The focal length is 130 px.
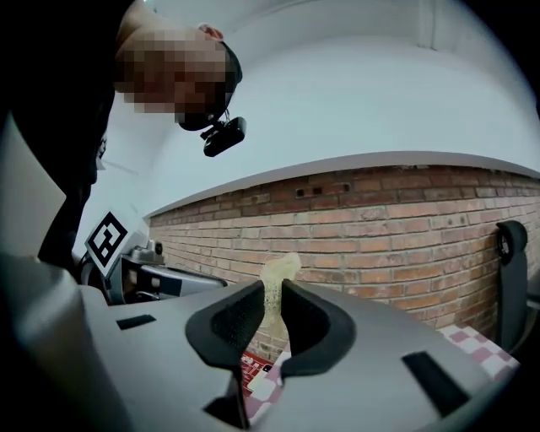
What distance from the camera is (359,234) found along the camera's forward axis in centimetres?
43.7

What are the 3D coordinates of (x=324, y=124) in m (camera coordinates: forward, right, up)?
(0.428, 0.215, 0.382)

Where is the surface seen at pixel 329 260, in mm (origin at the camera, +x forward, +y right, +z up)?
(469, 231, -166)

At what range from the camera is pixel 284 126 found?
1.676 ft

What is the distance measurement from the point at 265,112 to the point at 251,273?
87.2cm

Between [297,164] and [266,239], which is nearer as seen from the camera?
[297,164]

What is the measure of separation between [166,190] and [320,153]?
1362 mm

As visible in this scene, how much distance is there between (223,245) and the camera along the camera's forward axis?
755 millimetres

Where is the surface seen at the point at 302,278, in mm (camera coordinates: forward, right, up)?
(500, 131, -254)

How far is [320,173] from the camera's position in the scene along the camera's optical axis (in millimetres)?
553

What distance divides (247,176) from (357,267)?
59.4 cm

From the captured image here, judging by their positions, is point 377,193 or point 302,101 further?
point 302,101

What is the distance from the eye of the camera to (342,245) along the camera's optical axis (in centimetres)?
45.7

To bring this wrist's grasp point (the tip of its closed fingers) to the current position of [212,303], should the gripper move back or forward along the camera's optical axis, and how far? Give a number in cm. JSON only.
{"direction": "back", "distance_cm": 4.5}

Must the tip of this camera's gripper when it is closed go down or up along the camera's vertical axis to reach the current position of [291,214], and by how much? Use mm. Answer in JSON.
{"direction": "up", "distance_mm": 70}

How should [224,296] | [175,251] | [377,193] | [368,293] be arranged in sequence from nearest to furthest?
[224,296] < [368,293] < [377,193] < [175,251]

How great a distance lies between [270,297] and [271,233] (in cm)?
50.5

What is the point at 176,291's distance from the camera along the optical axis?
112 mm

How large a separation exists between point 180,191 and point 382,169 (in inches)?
50.22

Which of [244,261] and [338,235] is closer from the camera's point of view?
[338,235]

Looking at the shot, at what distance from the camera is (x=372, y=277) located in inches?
15.05

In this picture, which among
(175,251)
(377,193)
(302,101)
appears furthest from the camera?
(175,251)

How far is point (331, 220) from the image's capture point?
0.496 meters

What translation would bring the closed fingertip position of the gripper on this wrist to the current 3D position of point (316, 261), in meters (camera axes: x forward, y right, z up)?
(0.383, 0.192, -0.124)

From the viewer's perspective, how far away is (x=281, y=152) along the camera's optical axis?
494 mm

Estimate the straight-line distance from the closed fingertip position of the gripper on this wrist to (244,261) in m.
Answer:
0.595

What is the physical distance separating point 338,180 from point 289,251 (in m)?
0.377
